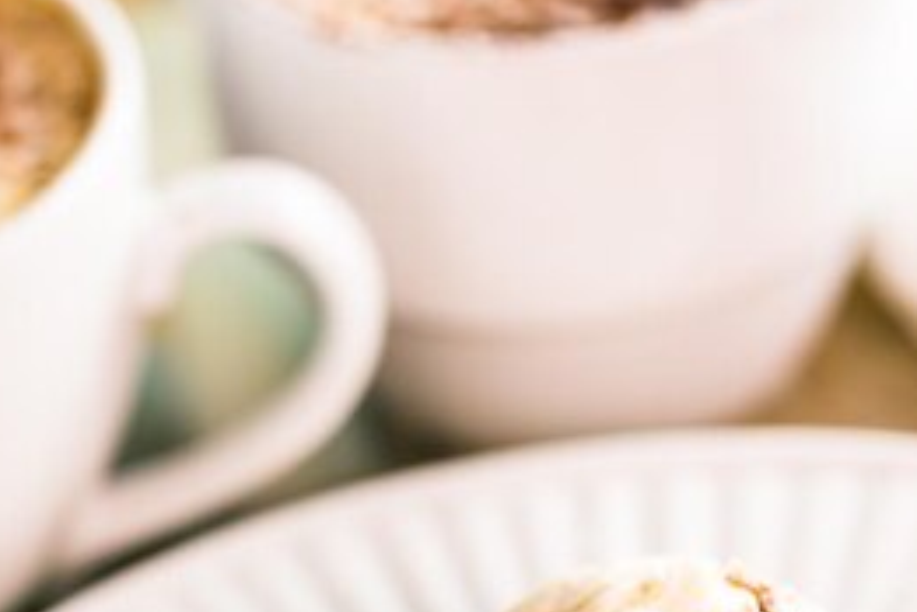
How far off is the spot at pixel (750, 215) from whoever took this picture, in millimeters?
540
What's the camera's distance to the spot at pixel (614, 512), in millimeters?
515
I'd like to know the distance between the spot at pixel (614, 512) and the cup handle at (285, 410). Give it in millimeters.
46
